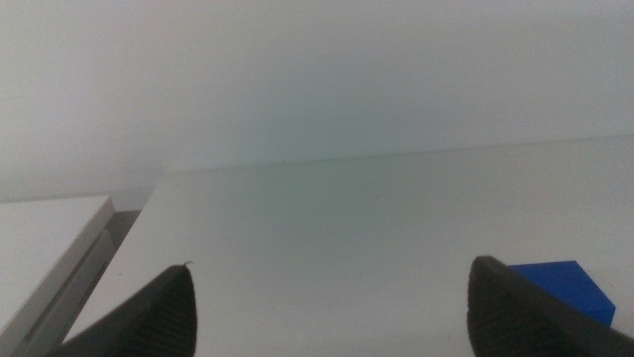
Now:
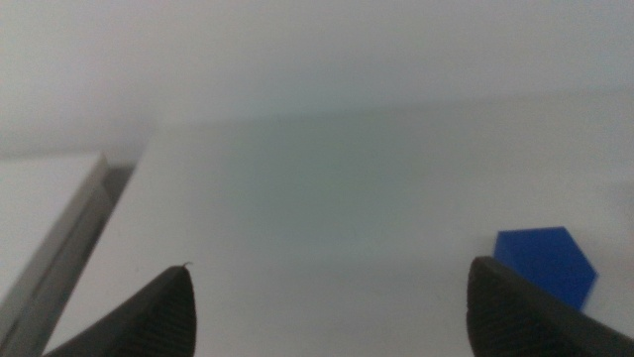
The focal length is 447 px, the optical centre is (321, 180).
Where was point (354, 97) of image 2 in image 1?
[359, 144]
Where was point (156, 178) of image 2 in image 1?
[161, 218]
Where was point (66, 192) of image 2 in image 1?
[71, 232]
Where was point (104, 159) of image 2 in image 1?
[111, 201]
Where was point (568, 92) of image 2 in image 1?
[571, 141]
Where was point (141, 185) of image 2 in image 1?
[146, 226]
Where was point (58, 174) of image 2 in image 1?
[65, 214]
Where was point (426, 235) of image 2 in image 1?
[435, 274]
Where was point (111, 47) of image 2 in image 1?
[126, 94]
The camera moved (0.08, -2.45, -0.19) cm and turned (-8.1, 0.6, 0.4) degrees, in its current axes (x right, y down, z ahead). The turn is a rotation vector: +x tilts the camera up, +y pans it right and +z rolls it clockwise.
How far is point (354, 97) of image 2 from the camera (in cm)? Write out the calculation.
In image 1: (359, 144)
Lens distortion: small
Without the rotation = (359, 144) rotated by (8.1, -0.6, -0.4) degrees = (355, 79)
Shift in y = 79 - 97 = -18 px
Pixels from centre = 79 - 180 = -101 px
Depth = (focal length × move down - pixels from centre × move ahead) / shift = (447 × (-2.45) - (-101) × (-0.19)) / (-18) = (-1095.15 - 19.19) / (-18) = -1114.34 / (-18) = 61.9 cm
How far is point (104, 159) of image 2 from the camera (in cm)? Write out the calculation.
In image 1: (111, 201)
Lens distortion: small
Without the rotation = (111, 201) rotated by (8.1, -0.6, -0.4) degrees = (105, 139)
Shift in y = 139 - 159 = -20 px
Pixels from centre = 139 - 180 = -41 px
Depth = (focal length × move down - pixels from centre × move ahead) / shift = (447 × (-2.45) - (-41) × (-0.19)) / (-20) = (-1095.15 - 7.79) / (-20) = -1102.94 / (-20) = 55.1 cm
